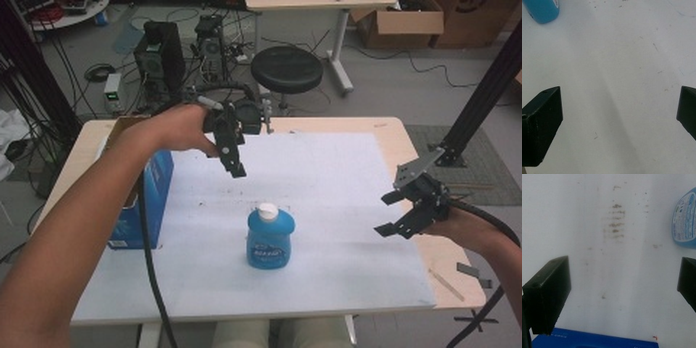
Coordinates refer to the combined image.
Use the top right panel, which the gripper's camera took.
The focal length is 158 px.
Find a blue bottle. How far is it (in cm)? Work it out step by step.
Pixel: (540, 8)
Endpoints: (528, 11), (558, 11)
Size in the image = 558 − 528 = 30 px
True size ≈ 4.4 cm
Distance = focal length × true size ÷ size in the image = 158 × 4.4 ÷ 30 = 23.2 cm
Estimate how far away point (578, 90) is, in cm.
22.5
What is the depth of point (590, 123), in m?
0.214
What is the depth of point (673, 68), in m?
0.229
